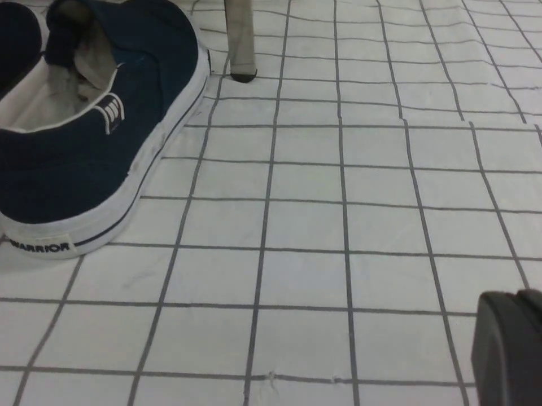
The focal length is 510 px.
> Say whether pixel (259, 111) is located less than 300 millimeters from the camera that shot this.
no
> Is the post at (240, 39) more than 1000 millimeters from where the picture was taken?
no
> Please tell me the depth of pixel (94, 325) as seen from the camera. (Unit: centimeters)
about 25.7 centimeters
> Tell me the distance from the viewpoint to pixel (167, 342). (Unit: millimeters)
about 250 millimeters
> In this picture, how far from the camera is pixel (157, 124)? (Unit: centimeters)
about 33.5 centimeters
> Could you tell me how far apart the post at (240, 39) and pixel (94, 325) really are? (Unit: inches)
about 9.6 inches
